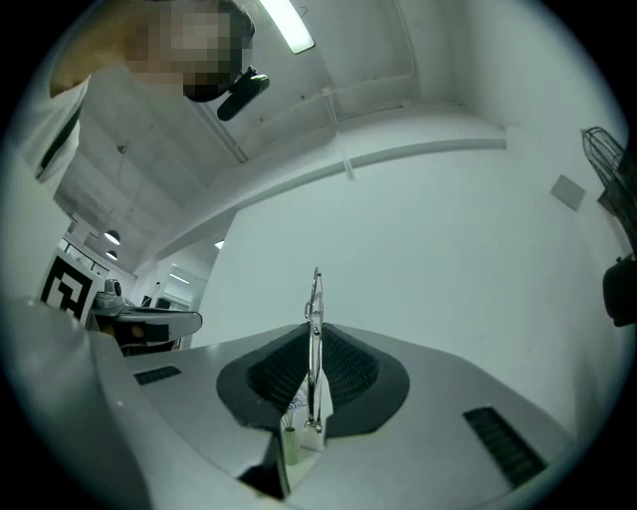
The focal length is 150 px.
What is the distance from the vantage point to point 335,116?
4.232 ft

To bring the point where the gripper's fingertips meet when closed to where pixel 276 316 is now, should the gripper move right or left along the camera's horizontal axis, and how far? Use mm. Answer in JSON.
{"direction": "left", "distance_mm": 172}

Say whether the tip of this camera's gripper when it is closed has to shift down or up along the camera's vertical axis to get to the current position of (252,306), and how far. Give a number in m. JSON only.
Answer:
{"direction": "down", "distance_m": 0.206}

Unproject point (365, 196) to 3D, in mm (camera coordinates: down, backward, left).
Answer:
(-285, -729, -241)

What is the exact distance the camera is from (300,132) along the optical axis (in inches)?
63.63

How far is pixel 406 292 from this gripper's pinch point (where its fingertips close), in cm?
45.5

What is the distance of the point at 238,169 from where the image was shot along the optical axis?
1.93 meters

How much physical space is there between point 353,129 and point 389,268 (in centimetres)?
131.5

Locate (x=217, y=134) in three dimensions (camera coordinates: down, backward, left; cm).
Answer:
(-168.4, -158.6, 145.9)

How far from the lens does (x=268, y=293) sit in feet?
2.18

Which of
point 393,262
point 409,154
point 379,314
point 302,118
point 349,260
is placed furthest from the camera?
point 302,118

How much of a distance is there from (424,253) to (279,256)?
0.65 metres

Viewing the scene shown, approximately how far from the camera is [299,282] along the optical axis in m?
0.63

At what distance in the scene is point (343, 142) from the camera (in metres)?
1.04

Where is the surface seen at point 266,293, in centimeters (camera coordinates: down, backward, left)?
(19.4, -66.9, 24.7)

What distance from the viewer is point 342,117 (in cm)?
131.9

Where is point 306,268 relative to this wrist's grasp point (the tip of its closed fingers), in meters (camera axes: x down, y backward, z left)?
(0.019, -0.547, 0.050)

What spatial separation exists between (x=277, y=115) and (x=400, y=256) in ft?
6.97

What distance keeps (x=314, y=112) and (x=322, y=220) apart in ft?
5.36

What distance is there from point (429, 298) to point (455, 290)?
94 mm

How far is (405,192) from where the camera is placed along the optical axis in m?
0.64

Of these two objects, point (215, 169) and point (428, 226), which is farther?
point (215, 169)

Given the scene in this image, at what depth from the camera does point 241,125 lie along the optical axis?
1540mm

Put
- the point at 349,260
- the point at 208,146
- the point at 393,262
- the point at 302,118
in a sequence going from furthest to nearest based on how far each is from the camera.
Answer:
the point at 208,146 > the point at 302,118 > the point at 349,260 > the point at 393,262

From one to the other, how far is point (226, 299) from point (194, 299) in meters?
5.54

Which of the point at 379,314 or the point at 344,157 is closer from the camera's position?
the point at 379,314

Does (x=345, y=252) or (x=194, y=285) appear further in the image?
(x=194, y=285)
